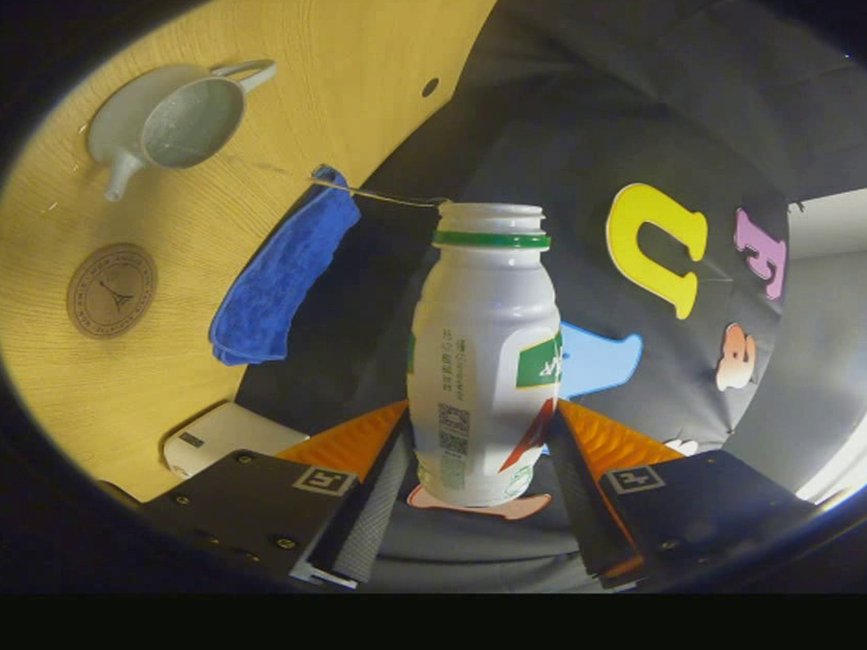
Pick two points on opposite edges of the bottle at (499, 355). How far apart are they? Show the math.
Real size ≈ 5.2 cm
Edge pixels: (409, 355), (561, 355)
Size in the image = 561 − 409 = 152 px
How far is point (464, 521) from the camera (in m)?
0.456
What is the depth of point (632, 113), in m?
0.591
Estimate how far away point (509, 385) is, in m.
0.107
